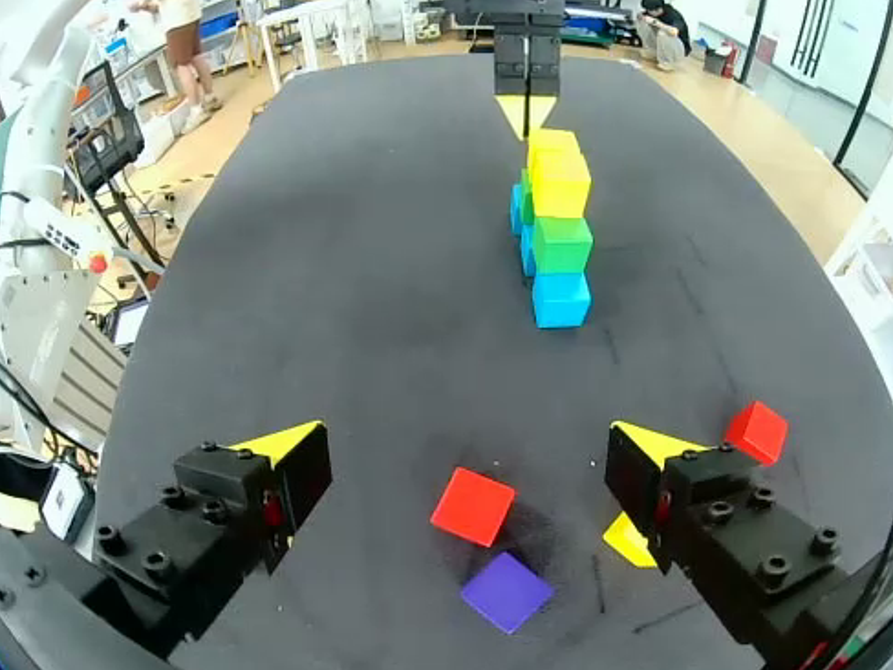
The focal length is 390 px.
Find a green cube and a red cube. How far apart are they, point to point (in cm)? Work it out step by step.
Green cube: at (562, 240), depth ~ 22.3 cm
Red cube: at (473, 507), depth ~ 15.6 cm
Gap across the image ~ 13.8 cm
Depth gap = 22.3 - 15.6 = 6.7 cm
Straight-line distance = sqrt(gap across the image**2 + depth gap**2) = sqrt(13.8**2 + 6.7**2) = 15.3 cm
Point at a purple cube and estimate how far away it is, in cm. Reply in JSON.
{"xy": [504, 590], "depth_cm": 13.0}
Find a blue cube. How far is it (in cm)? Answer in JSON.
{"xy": [562, 297], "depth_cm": 23.5}
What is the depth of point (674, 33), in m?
2.630
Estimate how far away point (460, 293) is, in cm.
27.2
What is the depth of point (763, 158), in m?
2.002
